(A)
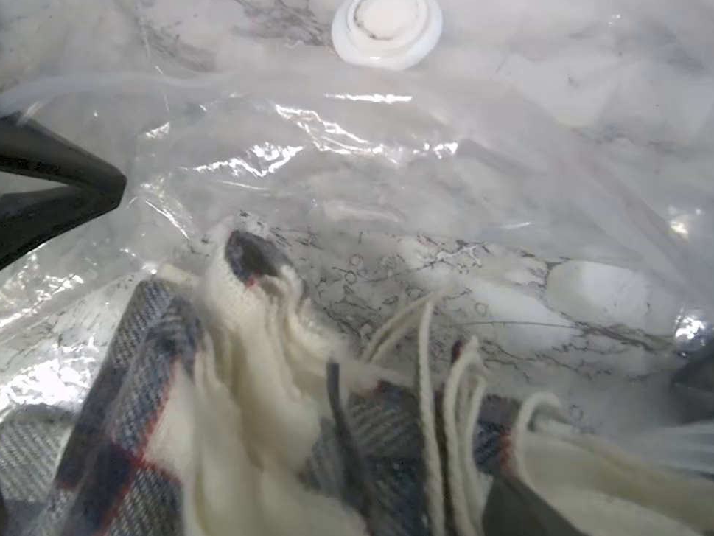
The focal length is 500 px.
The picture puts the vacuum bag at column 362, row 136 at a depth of 26.6 cm.
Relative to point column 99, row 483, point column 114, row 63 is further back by 12.1 cm.
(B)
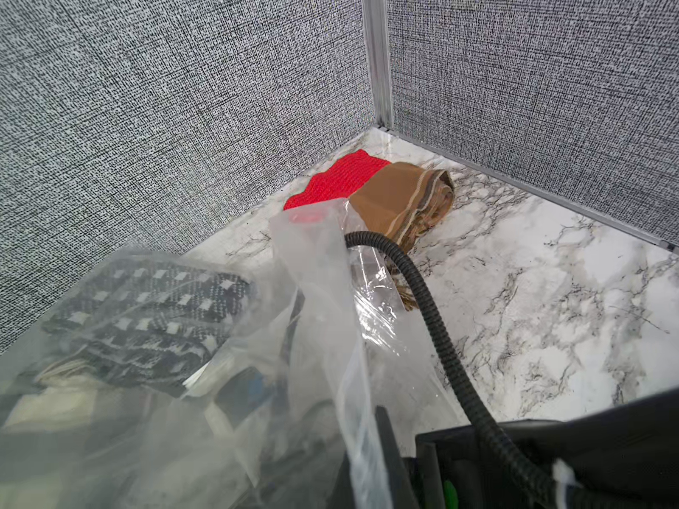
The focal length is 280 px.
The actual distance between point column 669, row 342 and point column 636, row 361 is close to 5.1 cm.
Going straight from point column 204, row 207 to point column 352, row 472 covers 60.4 cm.
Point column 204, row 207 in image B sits 59.1 cm from the camera.
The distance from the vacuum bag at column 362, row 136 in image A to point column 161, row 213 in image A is 11.2 cm.
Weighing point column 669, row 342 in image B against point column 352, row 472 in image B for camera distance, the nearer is point column 352, row 472 in image B.
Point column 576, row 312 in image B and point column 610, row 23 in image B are 36.3 cm apart.
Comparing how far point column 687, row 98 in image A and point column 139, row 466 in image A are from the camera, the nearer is point column 139, row 466 in image A.
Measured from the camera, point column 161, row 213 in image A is 23.7 cm away.
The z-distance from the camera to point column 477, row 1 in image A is 30.4 cm.
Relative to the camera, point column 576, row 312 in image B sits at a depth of 34.9 cm.
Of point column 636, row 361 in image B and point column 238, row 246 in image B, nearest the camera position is point column 636, row 361 in image B.
